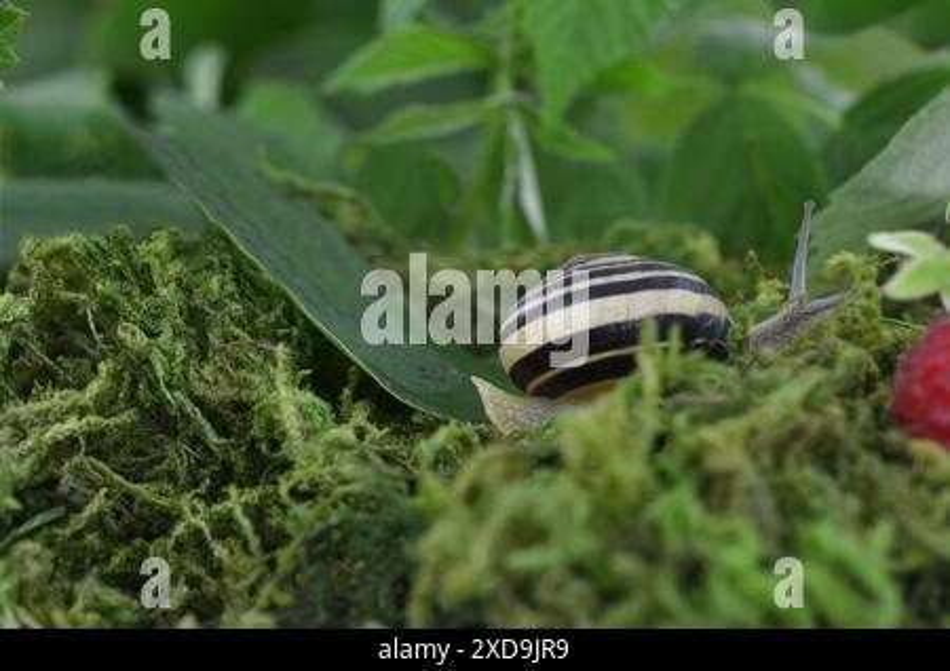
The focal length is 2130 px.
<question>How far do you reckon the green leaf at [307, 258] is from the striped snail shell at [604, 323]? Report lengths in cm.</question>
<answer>4.1 cm</answer>
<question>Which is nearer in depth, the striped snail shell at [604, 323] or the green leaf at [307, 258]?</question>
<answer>The striped snail shell</answer>
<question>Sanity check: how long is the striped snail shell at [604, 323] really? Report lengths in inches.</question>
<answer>0.8 in</answer>
